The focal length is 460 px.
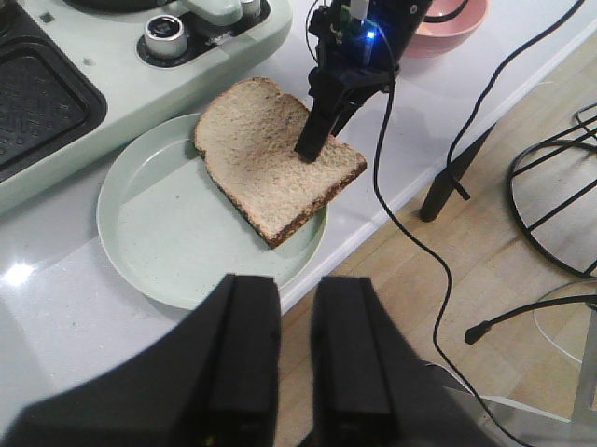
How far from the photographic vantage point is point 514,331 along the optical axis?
112.4 centimetres

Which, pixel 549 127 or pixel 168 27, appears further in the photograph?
pixel 549 127

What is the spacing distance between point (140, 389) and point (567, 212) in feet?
4.80

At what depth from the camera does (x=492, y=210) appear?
4.219 ft

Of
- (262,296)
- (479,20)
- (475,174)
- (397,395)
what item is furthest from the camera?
(475,174)

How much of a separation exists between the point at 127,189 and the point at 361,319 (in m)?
0.34

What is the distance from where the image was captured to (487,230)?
1.25 meters

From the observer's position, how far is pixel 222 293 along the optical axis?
0.10 metres

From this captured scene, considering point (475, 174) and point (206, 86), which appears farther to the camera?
point (475, 174)

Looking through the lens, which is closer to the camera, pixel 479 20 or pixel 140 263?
pixel 140 263

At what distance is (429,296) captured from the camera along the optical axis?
1.15m

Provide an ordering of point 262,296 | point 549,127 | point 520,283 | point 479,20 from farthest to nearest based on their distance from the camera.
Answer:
point 549,127, point 520,283, point 479,20, point 262,296

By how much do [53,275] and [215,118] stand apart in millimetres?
180

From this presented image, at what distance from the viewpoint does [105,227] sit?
1.179ft

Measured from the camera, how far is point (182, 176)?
0.40m

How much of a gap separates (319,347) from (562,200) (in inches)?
56.56

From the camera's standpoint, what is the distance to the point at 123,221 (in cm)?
37.5

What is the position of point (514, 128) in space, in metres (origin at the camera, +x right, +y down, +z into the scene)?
(0.672, -0.231, 1.439)

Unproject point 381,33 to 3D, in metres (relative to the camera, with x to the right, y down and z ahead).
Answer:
(0.052, -0.108, 0.293)

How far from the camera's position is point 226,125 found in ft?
1.32

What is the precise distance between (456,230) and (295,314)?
50.0cm

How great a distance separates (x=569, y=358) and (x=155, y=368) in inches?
50.30

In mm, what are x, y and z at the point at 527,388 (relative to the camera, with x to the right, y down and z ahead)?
(525, 429, 1062)
